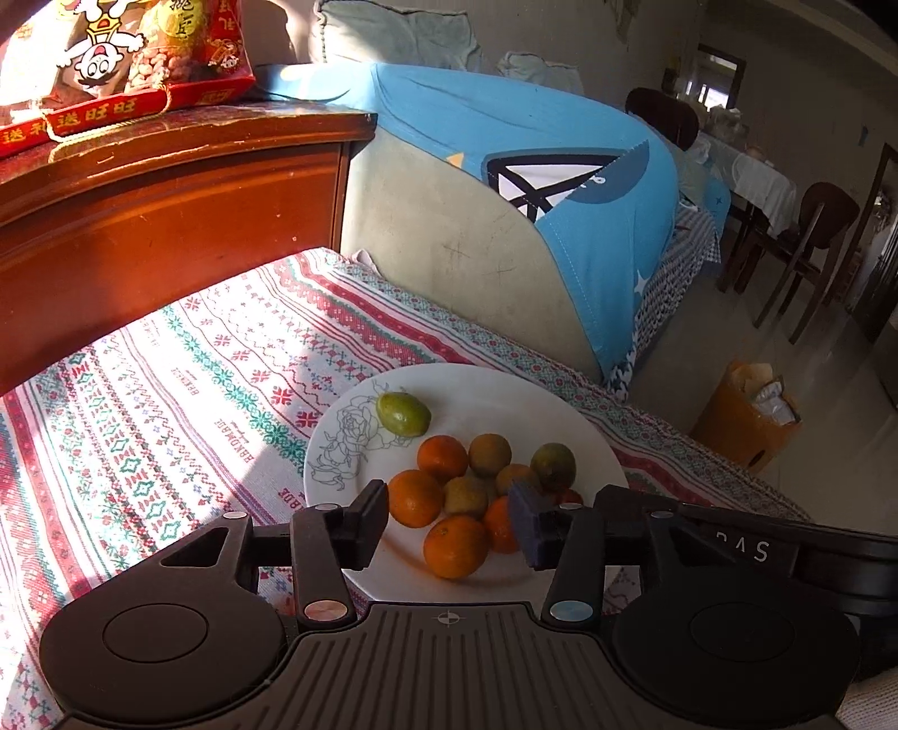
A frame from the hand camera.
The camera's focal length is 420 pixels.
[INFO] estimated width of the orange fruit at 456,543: 1.3 inches
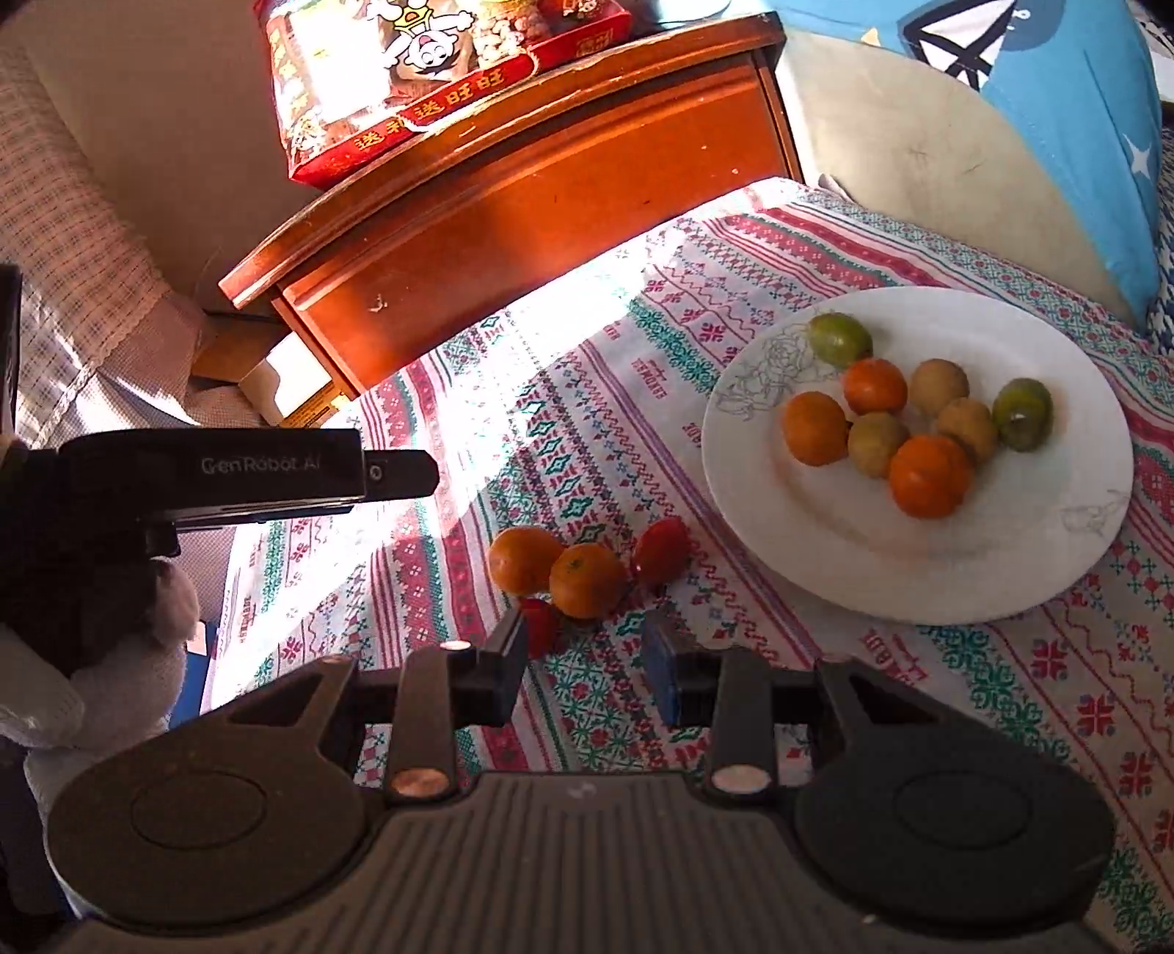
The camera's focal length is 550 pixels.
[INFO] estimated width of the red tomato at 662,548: 0.8 inches
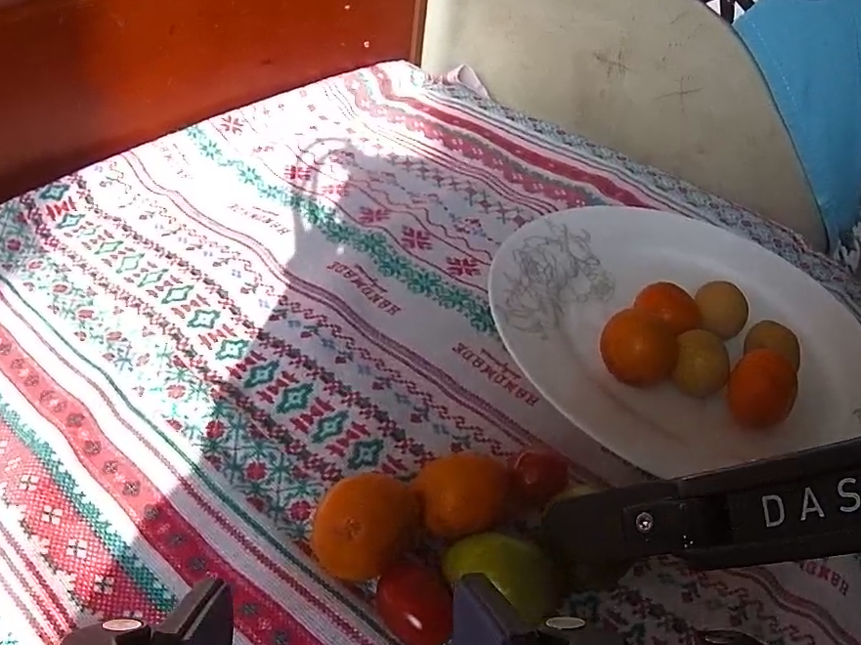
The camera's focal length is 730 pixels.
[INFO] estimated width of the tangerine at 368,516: 1.1 inches
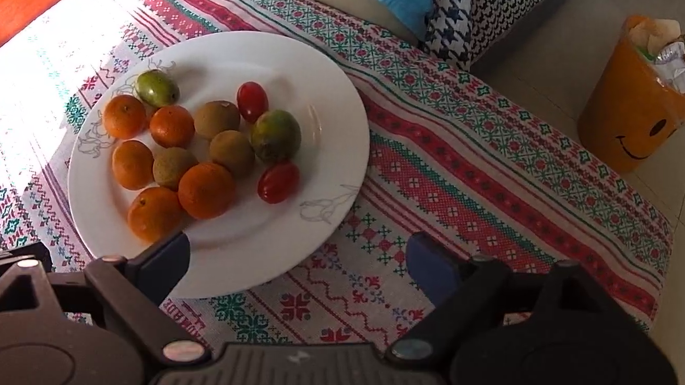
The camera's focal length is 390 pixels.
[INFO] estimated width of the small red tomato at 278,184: 1.0 inches
